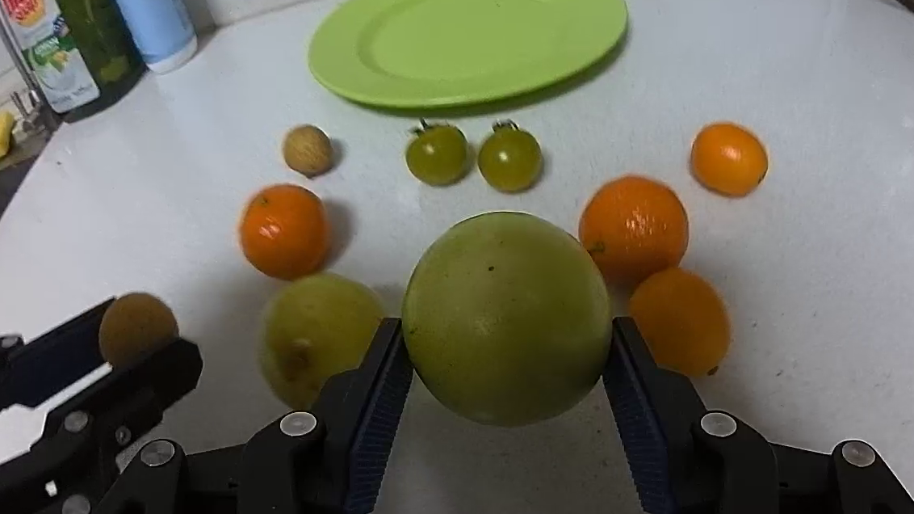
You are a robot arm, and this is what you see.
[request] How far is the small tan fruit at (308, 151) located from the large green round fruit at (506, 315) in mm? Leave out the unit.
[reply] 185
[request] Tell me the distance from the viewpoint to the large green round fruit at (506, 315). Give it in mm. Leave out the unit.
[reply] 91
[request] How wide is the large green round fruit at (506, 315), so I know how far to open the claw in mm? Leave out the unit.
[reply] 44
